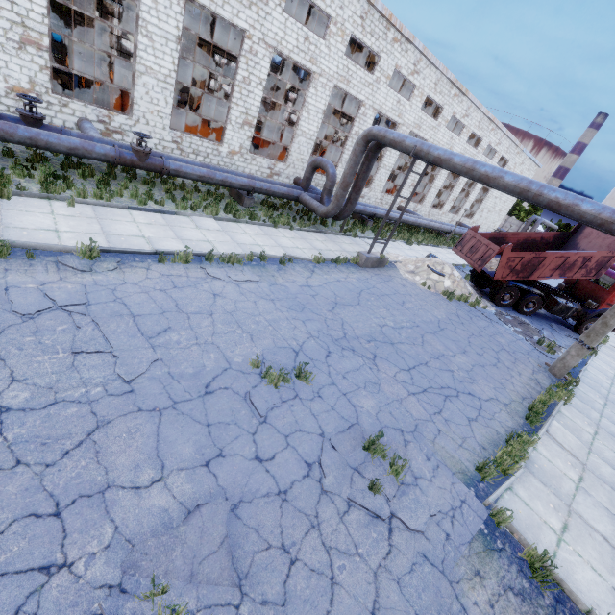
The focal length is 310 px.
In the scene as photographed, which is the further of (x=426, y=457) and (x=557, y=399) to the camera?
(x=557, y=399)

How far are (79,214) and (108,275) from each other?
328 centimetres

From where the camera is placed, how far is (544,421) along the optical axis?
852cm

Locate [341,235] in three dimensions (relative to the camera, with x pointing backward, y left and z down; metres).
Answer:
(-17.23, -1.91, -4.01)

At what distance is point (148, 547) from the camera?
330 cm

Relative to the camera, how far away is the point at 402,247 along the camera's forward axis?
2034cm

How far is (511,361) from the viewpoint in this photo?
1113 cm

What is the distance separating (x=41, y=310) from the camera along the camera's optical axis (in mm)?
5465

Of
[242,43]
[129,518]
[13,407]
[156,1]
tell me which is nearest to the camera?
[129,518]

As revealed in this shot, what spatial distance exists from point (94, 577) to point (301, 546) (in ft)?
7.29

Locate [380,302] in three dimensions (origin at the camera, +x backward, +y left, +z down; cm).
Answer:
(-1134, -267, -19)

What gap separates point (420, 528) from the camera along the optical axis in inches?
179

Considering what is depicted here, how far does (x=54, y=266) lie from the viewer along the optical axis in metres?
6.57

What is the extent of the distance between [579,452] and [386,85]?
23.0 m

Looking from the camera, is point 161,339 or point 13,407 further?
point 161,339

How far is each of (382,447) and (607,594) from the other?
406cm

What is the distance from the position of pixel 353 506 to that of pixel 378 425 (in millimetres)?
1833

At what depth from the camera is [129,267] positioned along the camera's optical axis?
7520 mm

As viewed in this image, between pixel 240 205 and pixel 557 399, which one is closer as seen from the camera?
pixel 557 399

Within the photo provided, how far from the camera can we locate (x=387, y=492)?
4.93 meters

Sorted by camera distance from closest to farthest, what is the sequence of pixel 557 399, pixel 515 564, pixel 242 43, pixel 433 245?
pixel 515 564 < pixel 557 399 < pixel 242 43 < pixel 433 245

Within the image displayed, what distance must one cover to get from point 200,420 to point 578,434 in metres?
10.1

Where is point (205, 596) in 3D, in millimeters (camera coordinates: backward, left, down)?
(-3199, 1065, 3004)
